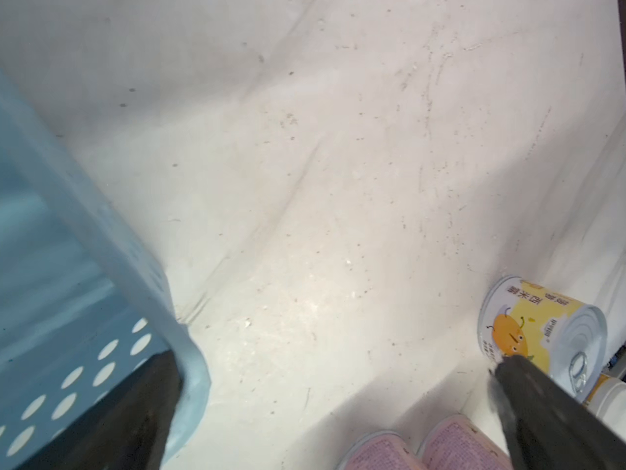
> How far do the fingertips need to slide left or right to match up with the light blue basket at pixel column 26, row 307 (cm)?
left 13.5
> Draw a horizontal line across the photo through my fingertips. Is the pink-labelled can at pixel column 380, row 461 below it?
yes
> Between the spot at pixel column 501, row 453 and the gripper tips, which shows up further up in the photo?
the gripper tips
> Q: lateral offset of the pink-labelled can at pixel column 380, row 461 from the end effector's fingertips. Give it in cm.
right 2.6
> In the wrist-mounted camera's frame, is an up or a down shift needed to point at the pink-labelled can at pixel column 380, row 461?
down
